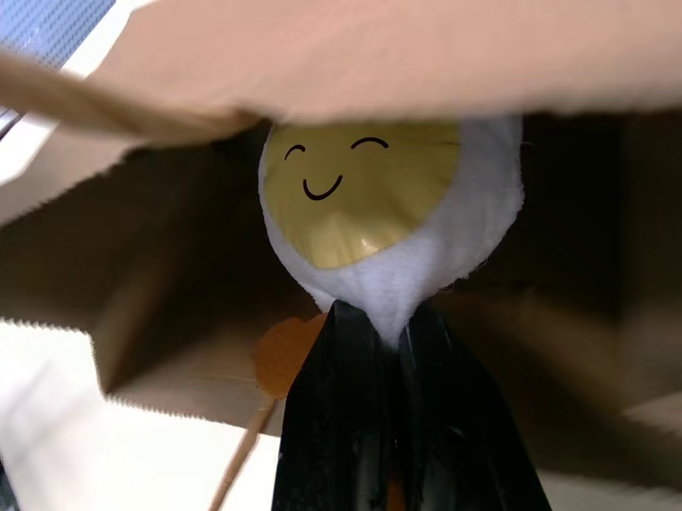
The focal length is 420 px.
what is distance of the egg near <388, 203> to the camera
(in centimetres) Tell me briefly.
8.1 cm.
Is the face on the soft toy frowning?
No, the face on the soft toy is smiling.
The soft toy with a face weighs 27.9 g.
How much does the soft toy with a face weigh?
The soft toy weighs 27.9 g.
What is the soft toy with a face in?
The soft toy is in a brown paper bag.
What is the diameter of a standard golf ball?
About 43 mm.
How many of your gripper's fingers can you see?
Two fingers.
